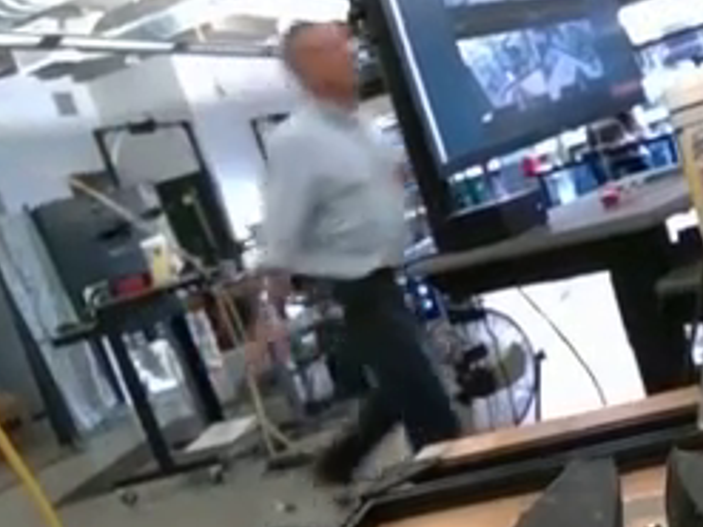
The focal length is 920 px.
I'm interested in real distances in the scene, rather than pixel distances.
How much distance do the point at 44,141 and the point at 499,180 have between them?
4519 millimetres

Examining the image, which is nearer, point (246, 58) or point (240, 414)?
point (240, 414)

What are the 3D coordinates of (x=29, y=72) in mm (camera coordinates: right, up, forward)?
(-1653, 1002, 5421)

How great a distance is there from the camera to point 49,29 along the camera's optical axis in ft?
17.19

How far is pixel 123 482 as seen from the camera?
443.6 cm

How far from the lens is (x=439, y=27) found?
1.25 m

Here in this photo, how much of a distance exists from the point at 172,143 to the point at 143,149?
5.67 inches

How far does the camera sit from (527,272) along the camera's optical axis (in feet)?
3.84

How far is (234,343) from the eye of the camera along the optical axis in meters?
4.67

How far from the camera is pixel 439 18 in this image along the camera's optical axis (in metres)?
1.26

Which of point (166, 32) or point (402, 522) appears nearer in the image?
point (402, 522)

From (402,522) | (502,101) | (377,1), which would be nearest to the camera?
(402,522)

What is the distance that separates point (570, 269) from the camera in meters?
1.12

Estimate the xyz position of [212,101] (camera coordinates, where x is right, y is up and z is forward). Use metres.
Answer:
(-0.726, 0.886, 5.413)

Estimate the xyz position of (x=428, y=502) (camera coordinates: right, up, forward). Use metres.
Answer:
(0.063, -0.194, 0.743)

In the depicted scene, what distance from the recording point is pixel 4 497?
5146mm

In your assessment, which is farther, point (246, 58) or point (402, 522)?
point (246, 58)

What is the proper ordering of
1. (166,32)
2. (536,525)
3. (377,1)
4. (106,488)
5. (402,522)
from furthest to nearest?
1. (166,32)
2. (106,488)
3. (377,1)
4. (402,522)
5. (536,525)

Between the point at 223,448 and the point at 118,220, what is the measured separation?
1.16 meters

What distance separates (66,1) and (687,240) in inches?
176.18

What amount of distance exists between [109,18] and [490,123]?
4343 millimetres

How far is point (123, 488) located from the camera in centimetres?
442.1

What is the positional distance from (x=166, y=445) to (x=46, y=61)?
2.27 metres
